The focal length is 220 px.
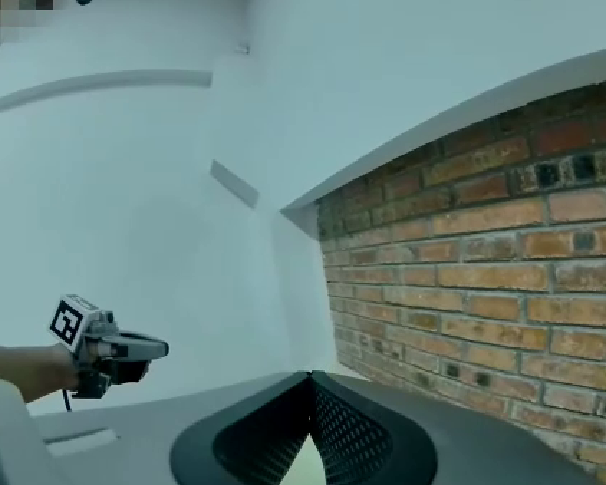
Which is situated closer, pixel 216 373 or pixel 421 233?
pixel 421 233

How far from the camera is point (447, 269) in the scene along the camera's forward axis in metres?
0.425

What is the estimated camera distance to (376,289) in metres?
0.623

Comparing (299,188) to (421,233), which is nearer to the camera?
(421,233)

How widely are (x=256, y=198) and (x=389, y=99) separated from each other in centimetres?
62.3

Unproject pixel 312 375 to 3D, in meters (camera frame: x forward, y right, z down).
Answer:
(0.095, 0.004, 0.066)

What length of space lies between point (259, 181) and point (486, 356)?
2.890ft

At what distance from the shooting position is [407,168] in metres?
0.499

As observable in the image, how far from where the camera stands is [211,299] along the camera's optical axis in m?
0.772

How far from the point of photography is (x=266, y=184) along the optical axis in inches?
32.82

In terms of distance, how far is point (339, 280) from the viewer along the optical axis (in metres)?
0.786

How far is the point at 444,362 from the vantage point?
1.384 ft

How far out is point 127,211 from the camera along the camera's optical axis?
0.706 m

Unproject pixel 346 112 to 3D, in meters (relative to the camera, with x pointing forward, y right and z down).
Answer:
(0.441, 0.093, -0.287)

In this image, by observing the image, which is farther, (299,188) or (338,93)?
(299,188)

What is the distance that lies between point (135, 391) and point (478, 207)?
1.195m

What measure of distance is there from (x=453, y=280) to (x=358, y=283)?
0.324 metres

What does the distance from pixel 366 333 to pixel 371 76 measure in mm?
710

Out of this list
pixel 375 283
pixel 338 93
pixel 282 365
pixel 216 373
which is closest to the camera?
pixel 338 93

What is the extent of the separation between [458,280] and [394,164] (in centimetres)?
33.0

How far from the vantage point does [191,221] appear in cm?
79.7

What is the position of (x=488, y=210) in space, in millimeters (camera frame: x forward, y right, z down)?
(339, 357, -73)

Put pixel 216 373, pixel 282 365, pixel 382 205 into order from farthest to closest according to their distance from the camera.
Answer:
pixel 282 365 > pixel 216 373 > pixel 382 205
